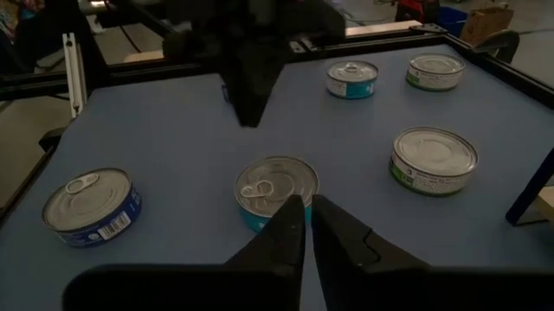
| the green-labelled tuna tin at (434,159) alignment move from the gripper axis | 6 inches right, then 2 inches down. |
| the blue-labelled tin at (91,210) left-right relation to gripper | Left. |
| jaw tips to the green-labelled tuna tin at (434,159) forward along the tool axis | 7 inches. |
